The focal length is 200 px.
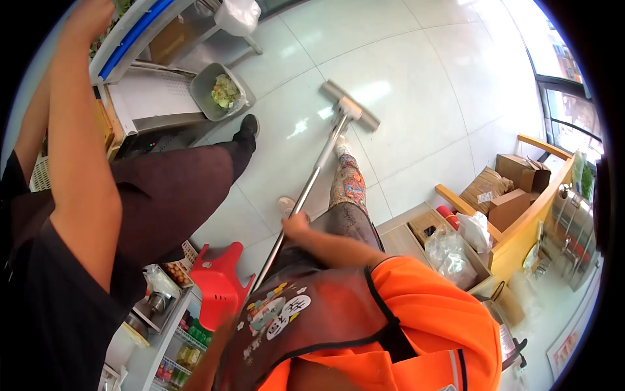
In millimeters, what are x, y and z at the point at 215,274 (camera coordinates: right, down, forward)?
(-592, 466, 1189)

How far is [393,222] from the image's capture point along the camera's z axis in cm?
124.3

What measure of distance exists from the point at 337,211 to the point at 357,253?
0.322 m

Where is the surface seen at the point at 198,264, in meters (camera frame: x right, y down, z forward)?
(-0.729, 0.411, 1.205)

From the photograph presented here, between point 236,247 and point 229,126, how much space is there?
32.52 inches

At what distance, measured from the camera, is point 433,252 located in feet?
2.658

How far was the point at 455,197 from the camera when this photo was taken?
95.6 cm

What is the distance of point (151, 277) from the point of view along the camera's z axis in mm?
1051

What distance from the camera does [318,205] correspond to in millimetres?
1132

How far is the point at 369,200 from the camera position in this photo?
1.207 m

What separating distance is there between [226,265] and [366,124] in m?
1.222

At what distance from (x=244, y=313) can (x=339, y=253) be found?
0.689 ft

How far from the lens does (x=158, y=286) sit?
1.064m

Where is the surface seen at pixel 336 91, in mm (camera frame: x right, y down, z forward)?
(172, -596, 920)

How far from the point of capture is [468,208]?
80.8cm

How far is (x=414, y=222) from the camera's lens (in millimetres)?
1087
